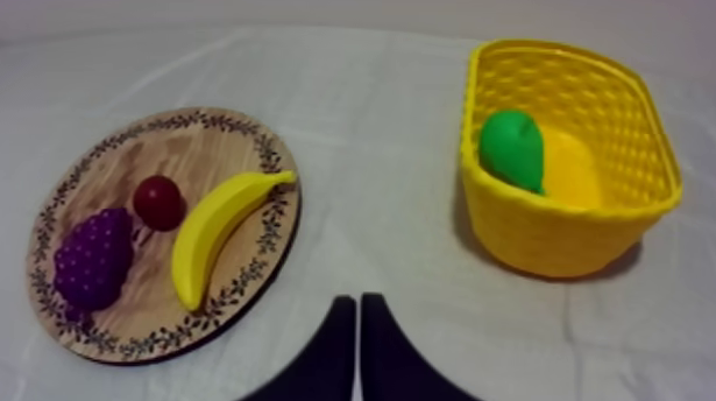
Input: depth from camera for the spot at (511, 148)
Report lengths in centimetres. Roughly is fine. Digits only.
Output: 38
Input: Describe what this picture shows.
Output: A round wooden plate with a patterned rim holds a toy banana, purple grapes and a small dark red fruit, next to a yellow basket with a green object inside, all on a white cloth in front of a dark gripper.
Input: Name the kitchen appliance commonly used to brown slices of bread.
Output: A toaster
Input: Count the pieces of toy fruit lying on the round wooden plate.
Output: Three pieces
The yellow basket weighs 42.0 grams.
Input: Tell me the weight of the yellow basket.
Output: The yellow basket weighs 42.0 grams.
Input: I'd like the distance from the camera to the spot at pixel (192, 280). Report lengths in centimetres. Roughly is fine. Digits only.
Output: 33
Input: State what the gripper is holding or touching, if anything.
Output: The gripper is not holding or touching anything.
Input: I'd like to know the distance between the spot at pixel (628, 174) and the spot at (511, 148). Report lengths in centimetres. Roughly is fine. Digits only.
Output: 12
